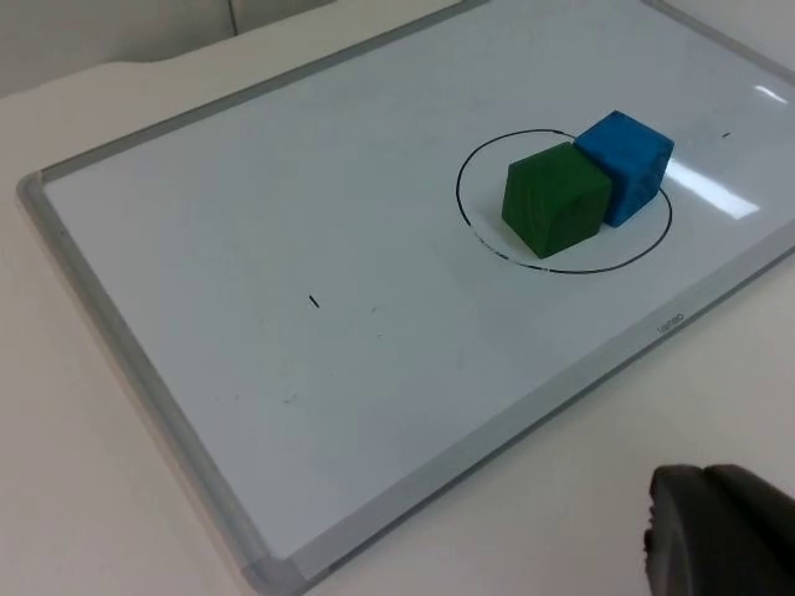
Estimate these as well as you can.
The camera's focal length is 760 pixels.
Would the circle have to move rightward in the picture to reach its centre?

no

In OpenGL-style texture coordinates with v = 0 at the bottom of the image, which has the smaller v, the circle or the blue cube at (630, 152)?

the circle

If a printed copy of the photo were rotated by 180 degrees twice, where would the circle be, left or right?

right

